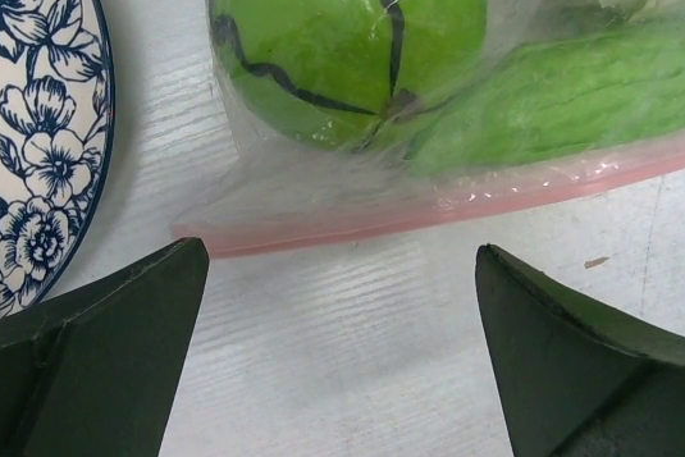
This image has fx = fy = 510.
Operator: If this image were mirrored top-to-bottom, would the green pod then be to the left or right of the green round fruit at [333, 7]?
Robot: right
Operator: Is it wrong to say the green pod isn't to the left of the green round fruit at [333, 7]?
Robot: no
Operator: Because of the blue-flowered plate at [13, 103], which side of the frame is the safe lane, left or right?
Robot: right
